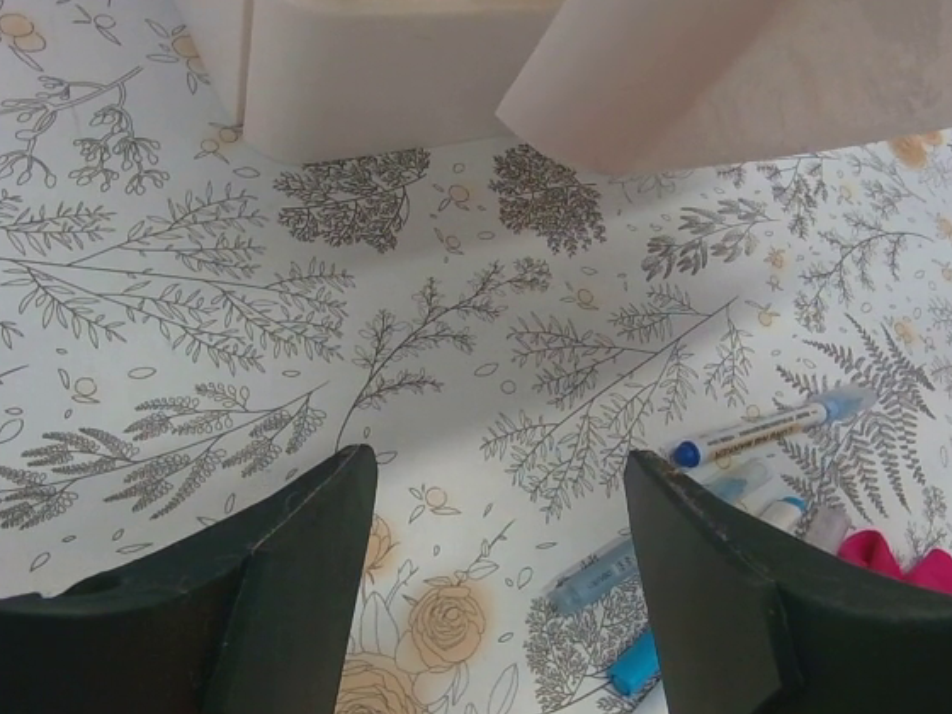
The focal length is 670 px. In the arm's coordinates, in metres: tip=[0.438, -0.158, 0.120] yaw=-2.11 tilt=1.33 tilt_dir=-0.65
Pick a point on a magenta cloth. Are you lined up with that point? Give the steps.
Magenta cloth: pixel (864, 549)
Going straight down, the gripper lands at: (390, 541)
Error right in the image ≈ 0.221 m
Error up in the image ≈ 0.012 m
Image right, in the arm's axes = (cos(yaw), sin(yaw)) = (cos(-2.11), sin(-2.11)) = (-0.513, -0.858)
Image up, in the arm's axes = (-sin(yaw), cos(yaw)) = (0.858, -0.513)
Move = error right × image right + error up × image up = 0.221 × (-0.513, -0.858) + 0.012 × (0.858, -0.513) = (-0.103, -0.196) m
Goal = tip + move = (0.438, -0.158) + (-0.103, -0.196) = (0.335, -0.354) m
Length of the move = √((-0.103)² + (-0.196)²) = 0.221 m
Lined up (within 0.02 m)? 0.221 ≥ 0.02, so no
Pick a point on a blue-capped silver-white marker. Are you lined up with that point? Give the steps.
Blue-capped silver-white marker: pixel (849, 400)
Going straight down, the gripper lands at: (390, 541)
Error right in the image ≈ 0.226 m
Error up in the image ≈ 0.086 m
Image right, in the arm's axes = (cos(yaw), sin(yaw)) = (cos(-2.11), sin(-2.11)) = (-0.513, -0.858)
Image up, in the arm's axes = (-sin(yaw), cos(yaw)) = (0.858, -0.513)
Move = error right × image right + error up × image up = 0.226 × (-0.513, -0.858) + 0.086 × (0.858, -0.513) = (-0.042, -0.238) m
Goal = tip + move = (0.438, -0.158) + (-0.042, -0.238) = (0.396, -0.396) m
Length of the move = √((-0.042)² + (-0.238)²) = 0.242 m
Lined up (within 0.02 m)? 0.242 ≥ 0.02, so no
